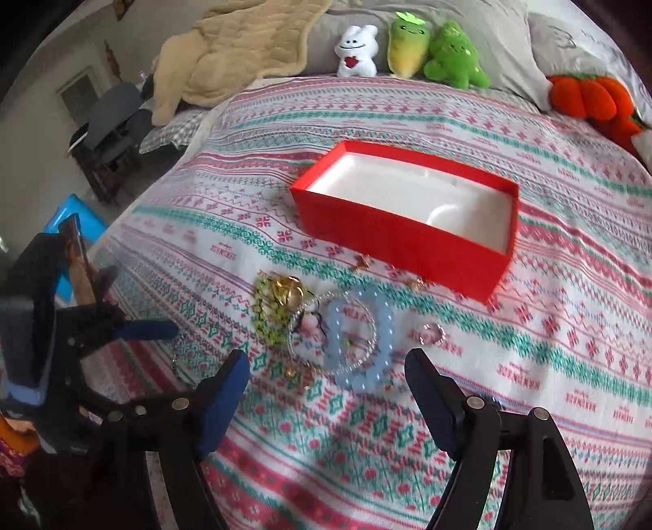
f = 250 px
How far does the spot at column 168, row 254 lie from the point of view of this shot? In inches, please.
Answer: approximately 10.4 inches
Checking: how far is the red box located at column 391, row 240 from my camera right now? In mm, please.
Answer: approximately 178 millimetres
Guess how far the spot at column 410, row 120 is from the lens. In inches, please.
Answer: approximately 12.3 inches
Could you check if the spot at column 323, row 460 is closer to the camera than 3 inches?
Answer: nope
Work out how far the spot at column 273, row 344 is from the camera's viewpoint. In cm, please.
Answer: approximately 18.4 centimetres
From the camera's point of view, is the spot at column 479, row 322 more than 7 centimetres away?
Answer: yep
